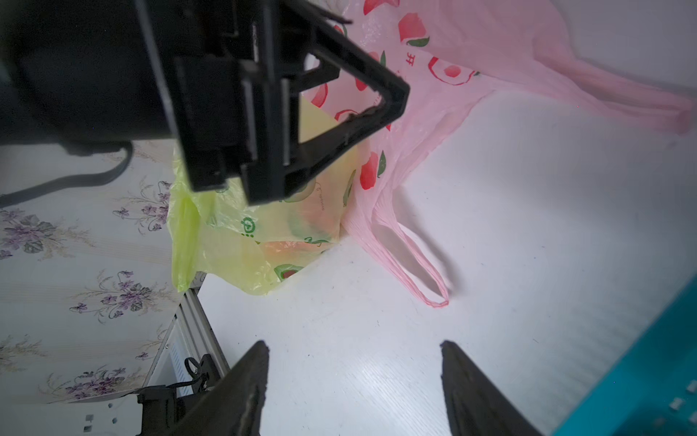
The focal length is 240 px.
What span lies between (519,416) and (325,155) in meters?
0.101

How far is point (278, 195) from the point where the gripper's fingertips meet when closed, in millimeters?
67

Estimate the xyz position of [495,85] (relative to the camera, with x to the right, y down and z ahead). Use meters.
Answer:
(0.173, -0.147, 0.293)

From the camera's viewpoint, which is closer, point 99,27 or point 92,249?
point 99,27

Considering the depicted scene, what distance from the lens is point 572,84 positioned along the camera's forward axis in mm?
248

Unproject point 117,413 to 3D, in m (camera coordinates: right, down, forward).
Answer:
(-0.297, 0.233, 0.310)

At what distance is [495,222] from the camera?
10.10 inches

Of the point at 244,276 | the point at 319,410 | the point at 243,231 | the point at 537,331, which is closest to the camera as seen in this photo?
the point at 537,331

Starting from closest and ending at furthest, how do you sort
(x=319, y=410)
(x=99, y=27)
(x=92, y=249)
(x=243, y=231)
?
(x=99, y=27) < (x=243, y=231) < (x=319, y=410) < (x=92, y=249)

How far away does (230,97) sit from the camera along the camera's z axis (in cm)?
8.8

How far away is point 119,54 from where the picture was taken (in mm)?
83

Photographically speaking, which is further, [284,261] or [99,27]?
[284,261]

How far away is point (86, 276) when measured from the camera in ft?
1.666

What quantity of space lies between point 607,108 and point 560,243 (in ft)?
0.414

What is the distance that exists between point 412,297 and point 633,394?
0.611 ft

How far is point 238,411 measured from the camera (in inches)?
3.01

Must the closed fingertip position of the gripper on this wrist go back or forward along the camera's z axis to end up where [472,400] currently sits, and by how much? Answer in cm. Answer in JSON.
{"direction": "back", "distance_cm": 2.0}

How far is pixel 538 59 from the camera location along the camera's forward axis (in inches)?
10.72

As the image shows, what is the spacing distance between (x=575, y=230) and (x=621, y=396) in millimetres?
142

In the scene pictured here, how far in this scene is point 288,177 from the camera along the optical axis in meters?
0.105

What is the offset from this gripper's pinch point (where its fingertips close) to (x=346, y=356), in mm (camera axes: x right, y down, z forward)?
(-7, 122, 227)

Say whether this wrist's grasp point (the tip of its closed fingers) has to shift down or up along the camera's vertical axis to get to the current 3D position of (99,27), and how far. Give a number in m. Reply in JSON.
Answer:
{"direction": "up", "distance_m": 0.108}

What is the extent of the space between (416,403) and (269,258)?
250mm

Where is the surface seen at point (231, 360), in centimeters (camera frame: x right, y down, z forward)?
(-23.0, 25.7, 46.7)

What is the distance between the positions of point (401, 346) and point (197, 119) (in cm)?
28.5

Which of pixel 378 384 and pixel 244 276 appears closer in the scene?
pixel 378 384

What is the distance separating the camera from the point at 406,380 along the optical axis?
0.888 feet
